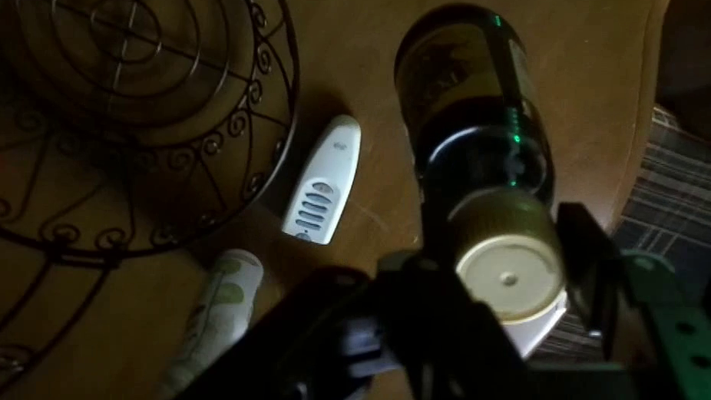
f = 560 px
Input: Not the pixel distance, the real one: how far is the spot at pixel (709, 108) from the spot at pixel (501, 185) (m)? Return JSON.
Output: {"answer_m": 1.373}
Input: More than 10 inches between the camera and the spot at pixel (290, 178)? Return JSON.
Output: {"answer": true}
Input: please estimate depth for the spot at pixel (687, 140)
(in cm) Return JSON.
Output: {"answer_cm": 83.4}
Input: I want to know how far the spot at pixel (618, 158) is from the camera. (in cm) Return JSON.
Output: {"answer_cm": 51.7}
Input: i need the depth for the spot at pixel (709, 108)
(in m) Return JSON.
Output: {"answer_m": 1.268}
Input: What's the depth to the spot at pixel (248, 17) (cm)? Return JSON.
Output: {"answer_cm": 46.1}
